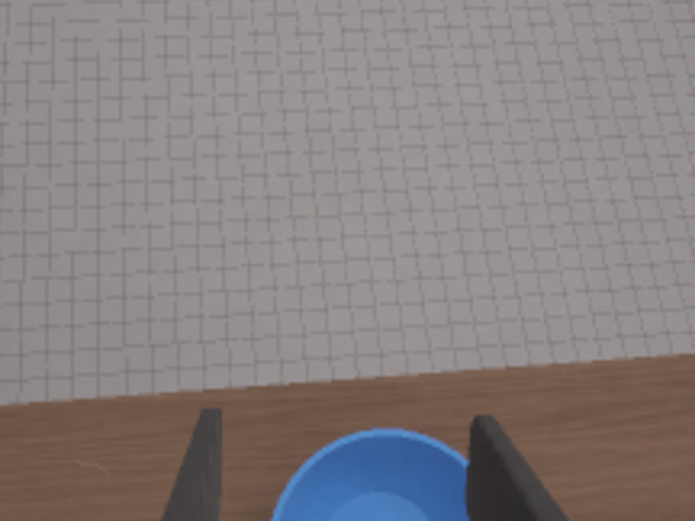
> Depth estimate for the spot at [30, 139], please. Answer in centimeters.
122.4 centimeters
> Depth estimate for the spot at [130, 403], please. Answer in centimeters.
43.8 centimeters
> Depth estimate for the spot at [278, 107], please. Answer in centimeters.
128.9 centimeters
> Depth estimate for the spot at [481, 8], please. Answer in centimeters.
139.0 centimeters
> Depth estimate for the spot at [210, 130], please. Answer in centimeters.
126.3 centimeters
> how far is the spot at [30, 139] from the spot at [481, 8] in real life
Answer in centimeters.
74.0 centimeters
